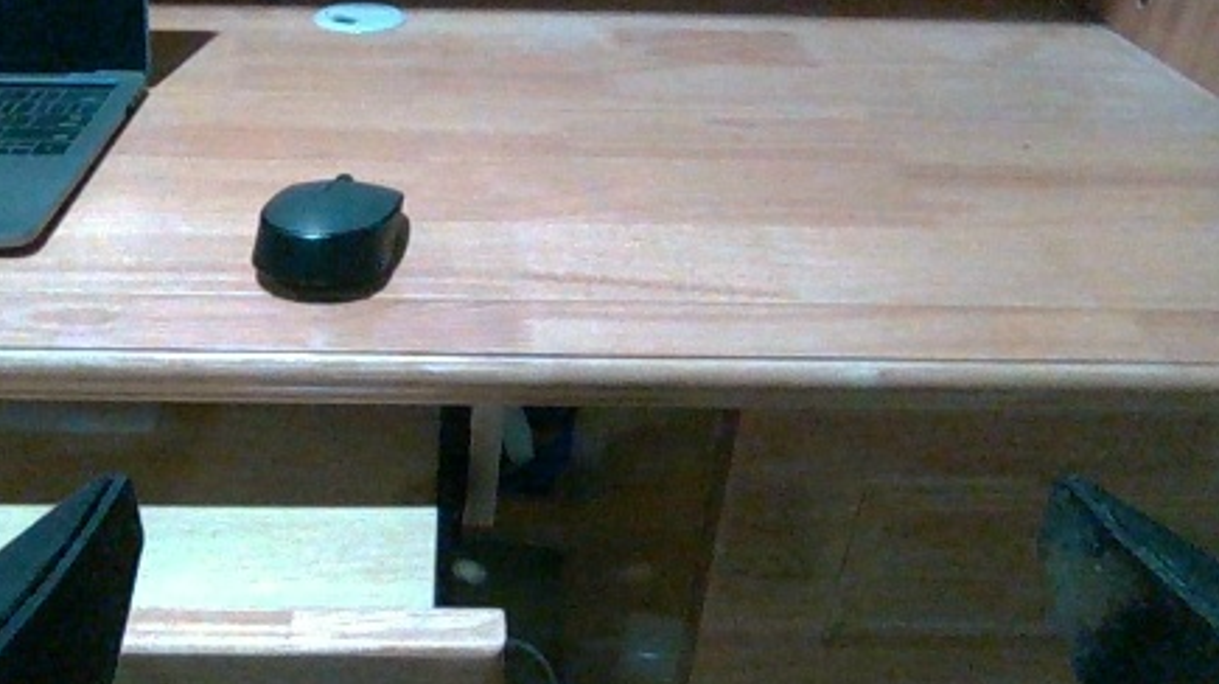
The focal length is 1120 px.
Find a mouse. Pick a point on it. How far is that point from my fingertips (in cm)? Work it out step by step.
Where the fingertips would meet: at (562, 511), depth ≈ 10.0 cm
Mouse: at (334, 234), depth ≈ 45.1 cm
Ahead = object depth - fingertip depth = 45.1 - 10.0 = 35.1 cm
Right of the fingertips ≈ -6.4 cm
Down from the fingertips ≈ -3.3 cm
Straight-line distance = √(ahead² + right² + down²) = √(35.1² + (-6.4)² + (-3.3)²) = 35.8 cm
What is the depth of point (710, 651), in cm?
52.7
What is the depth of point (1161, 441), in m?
0.457
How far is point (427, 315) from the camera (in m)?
0.455
